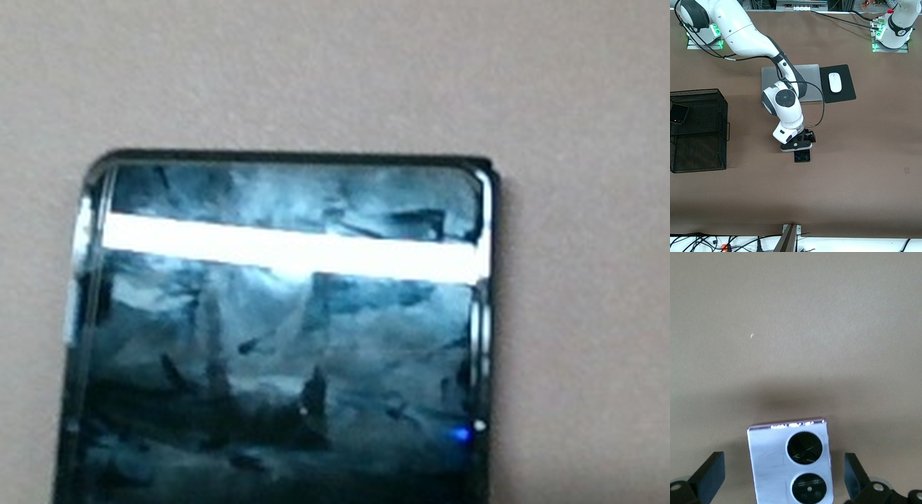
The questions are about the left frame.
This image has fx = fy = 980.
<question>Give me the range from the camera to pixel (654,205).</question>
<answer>Pixel (654,205) lies at roughly 166 mm from the camera.</answer>
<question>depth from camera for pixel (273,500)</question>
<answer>The distance between the lens and pixel (273,500) is 164 mm.</answer>
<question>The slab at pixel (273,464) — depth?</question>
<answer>The slab at pixel (273,464) appears at a camera distance of 164 mm.</answer>
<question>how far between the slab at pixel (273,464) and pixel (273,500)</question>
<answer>The straight-line distance between the slab at pixel (273,464) and pixel (273,500) is 6 mm.</answer>
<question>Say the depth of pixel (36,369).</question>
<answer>The camera sees pixel (36,369) at a depth of 181 mm.</answer>
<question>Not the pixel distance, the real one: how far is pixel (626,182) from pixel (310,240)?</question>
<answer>The straight-line distance between pixel (626,182) and pixel (310,240) is 56 mm.</answer>
